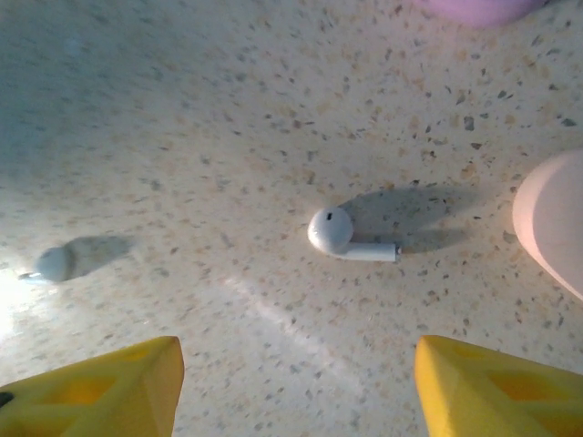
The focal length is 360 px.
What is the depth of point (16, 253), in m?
0.18
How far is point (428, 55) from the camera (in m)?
0.12
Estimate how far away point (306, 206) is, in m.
0.14
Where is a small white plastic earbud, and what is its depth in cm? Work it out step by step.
Pixel: (331, 229)
Opposite edges: (313, 217), (378, 261)
Apparent size = sqrt((378 - 313)**2 + (261 - 217)**2) = 78 px
Real size ~ 2.8 cm
Depth = focal length * real size / apparent size = 360 * 2.8 / 78 = 12.9 cm
